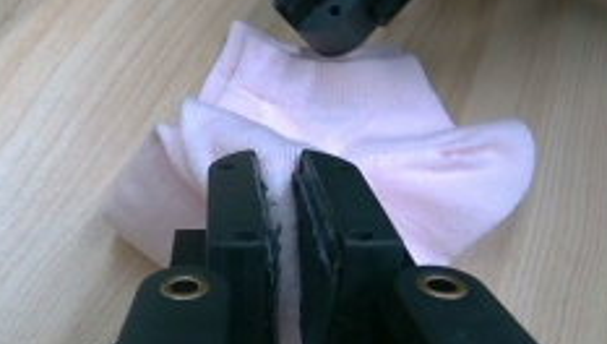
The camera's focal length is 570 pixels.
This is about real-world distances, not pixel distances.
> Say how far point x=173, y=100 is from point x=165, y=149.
7.3 centimetres
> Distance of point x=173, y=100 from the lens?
18.1 centimetres
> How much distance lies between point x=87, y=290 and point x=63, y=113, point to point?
5.9 centimetres
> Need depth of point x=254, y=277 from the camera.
7.4 centimetres
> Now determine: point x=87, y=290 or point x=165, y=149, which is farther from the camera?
point x=87, y=290
